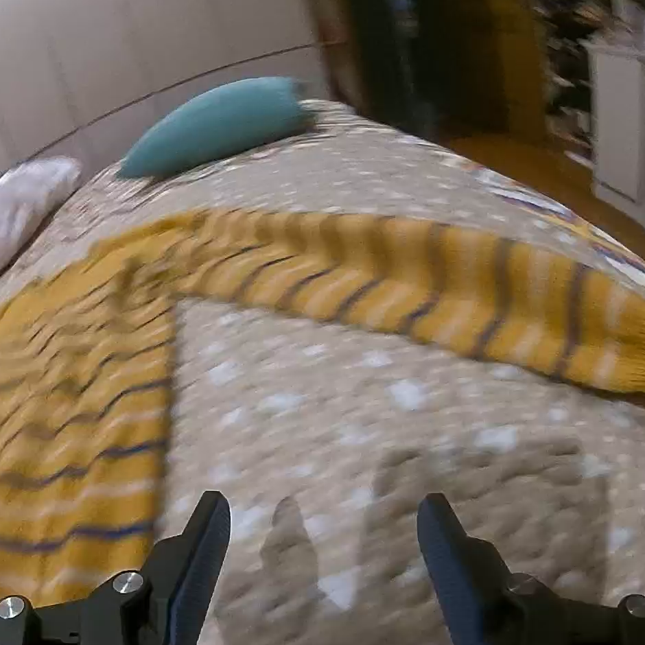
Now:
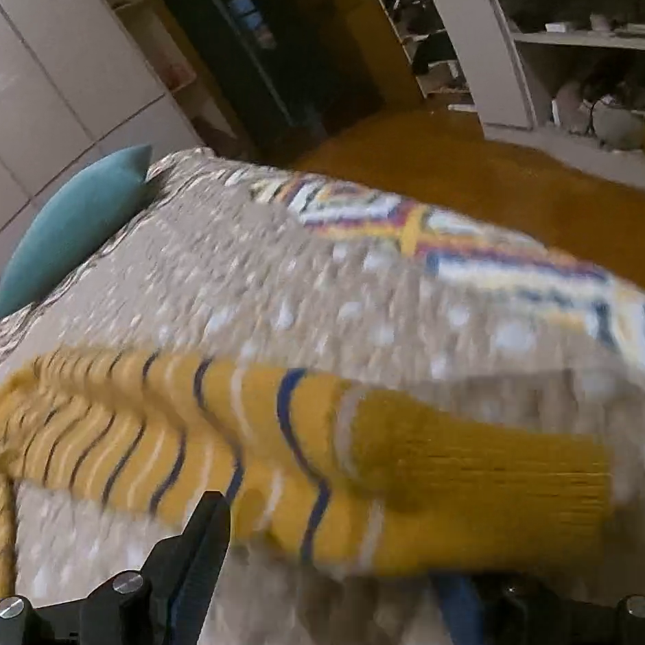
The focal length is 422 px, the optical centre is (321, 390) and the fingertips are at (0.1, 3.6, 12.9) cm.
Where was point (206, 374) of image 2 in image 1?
[514, 247]
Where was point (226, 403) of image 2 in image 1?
[525, 269]
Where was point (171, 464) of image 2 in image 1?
[417, 306]
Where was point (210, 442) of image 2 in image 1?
[475, 298]
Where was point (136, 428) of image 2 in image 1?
[369, 276]
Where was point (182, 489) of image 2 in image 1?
[436, 320]
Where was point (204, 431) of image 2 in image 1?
[471, 289]
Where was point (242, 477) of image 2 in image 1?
[501, 323]
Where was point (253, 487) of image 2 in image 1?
[514, 326]
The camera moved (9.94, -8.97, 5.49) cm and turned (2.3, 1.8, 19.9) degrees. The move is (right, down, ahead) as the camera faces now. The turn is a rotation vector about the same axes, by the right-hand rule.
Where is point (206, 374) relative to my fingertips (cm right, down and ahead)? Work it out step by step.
Match in image 1: (514, 247)
Lens distortion: too large to triangulate
Depth ≈ 14.4 cm
Right of the camera = (x - centre x) * depth / focal length = (206 - 321) * 14.4 / 422 = -3.9 cm
Down from the camera = (y - centre y) * depth / focal length = (374 - 390) * 14.4 / 422 = -0.5 cm
Offset = (right, down, depth) - fingertips = (-3.9, -0.5, 14.4) - (0.1, 3.6, 12.9) = (-4.0, -4.1, 1.5) cm
Would closing now pinch that exact spot? no
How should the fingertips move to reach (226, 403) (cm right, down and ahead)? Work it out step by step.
Match in image 1: (525, 269)
Lens distortion: too large to triangulate
Depth ≈ 13.4 cm
Right of the camera = (x - centre x) * depth / focal length = (226 - 321) * 13.4 / 422 = -3.0 cm
Down from the camera = (y - centre y) * depth / focal length = (403 - 390) * 13.4 / 422 = 0.4 cm
Offset = (right, down, depth) - fingertips = (-3.0, 0.4, 13.4) - (0.1, 3.6, 12.9) = (-3.1, -3.2, 0.5) cm
Would closing now pinch that exact spot? no
